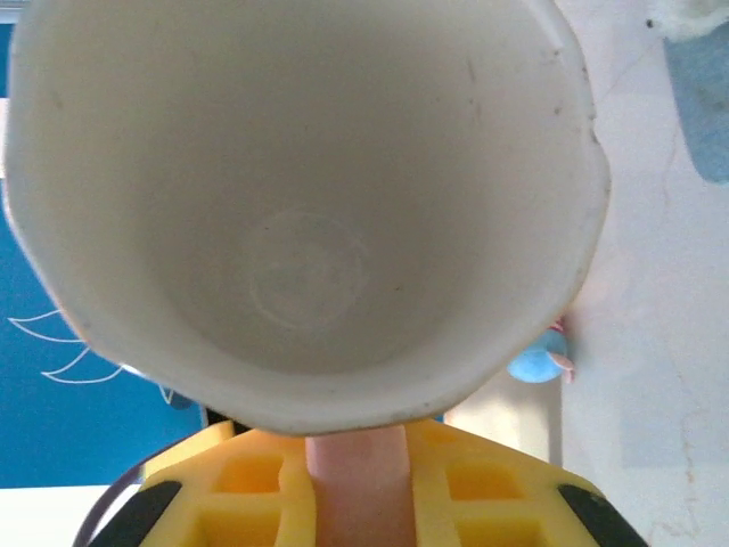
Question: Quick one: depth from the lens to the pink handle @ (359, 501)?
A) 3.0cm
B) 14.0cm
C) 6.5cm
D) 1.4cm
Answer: C

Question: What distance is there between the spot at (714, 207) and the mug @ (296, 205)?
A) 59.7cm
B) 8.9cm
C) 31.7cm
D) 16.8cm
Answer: C

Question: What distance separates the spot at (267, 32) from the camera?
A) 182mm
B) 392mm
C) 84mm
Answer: C

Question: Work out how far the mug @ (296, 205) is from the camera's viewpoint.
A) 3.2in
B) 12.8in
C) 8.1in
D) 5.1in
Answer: D

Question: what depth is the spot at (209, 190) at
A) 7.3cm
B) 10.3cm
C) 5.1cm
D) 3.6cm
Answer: B

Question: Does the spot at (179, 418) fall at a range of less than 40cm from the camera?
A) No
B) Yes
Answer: A

